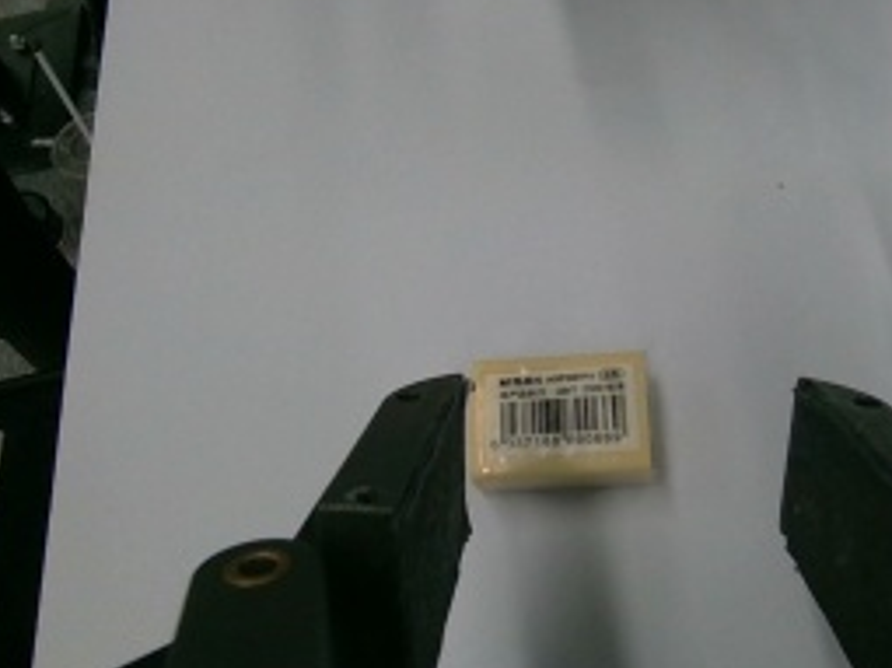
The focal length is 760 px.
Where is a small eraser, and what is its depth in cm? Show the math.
Position in the image: (561, 407)
Opposite edges: (554, 359), (561, 485)
Size in the image = sqrt((561 - 554)^2 + (485 - 359)^2) = 126 px
Real size: about 2.3 cm
Depth = focal length * real size / size in the image = 760 * 2.3 / 126 = 13.9 cm
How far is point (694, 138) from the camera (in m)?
0.172
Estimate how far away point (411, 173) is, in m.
0.177
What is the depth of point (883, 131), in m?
0.168
